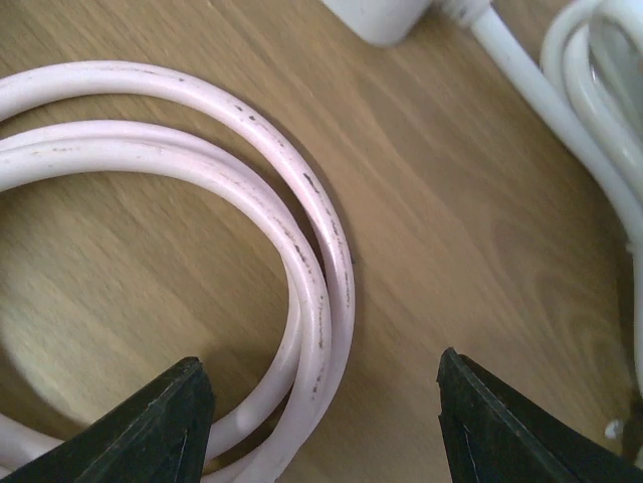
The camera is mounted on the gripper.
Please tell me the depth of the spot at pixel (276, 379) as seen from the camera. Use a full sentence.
The range from the camera to the spot at pixel (276, 379) is 9.8 centimetres.
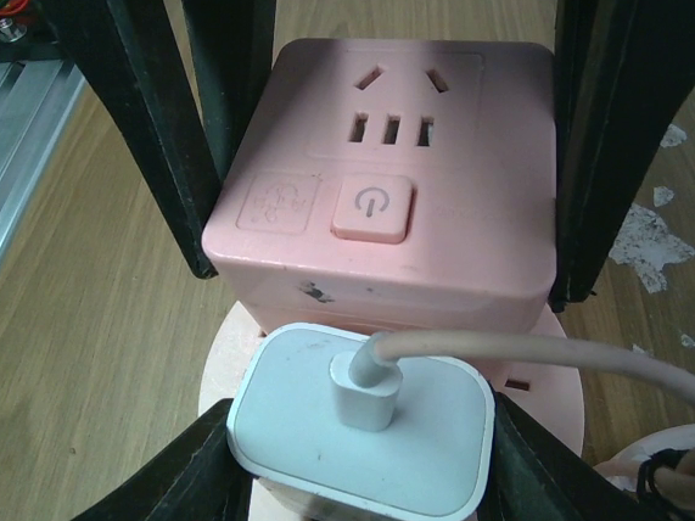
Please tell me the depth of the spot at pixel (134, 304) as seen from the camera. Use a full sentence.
The range from the camera to the spot at pixel (134, 304) is 17.9 centimetres.
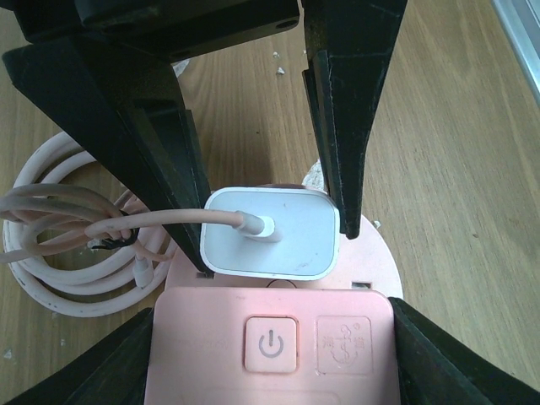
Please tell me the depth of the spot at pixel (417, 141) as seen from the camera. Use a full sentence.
The range from the camera to the spot at pixel (417, 141) is 18.5 centimetres.
